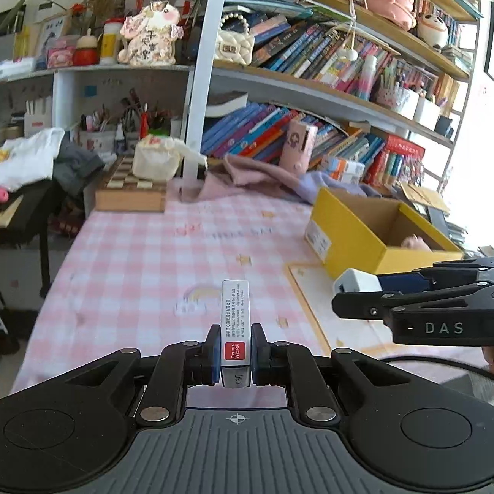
Q: Moving the yellow cardboard box at pixel (357, 232) which way, left or right, would make it more off-centre in the picture?
A: right
Q: If this photo were printed as a transparency, would the yellow cardboard box at pixel (357, 232) appear on the left or right when viewed face-up?
A: right
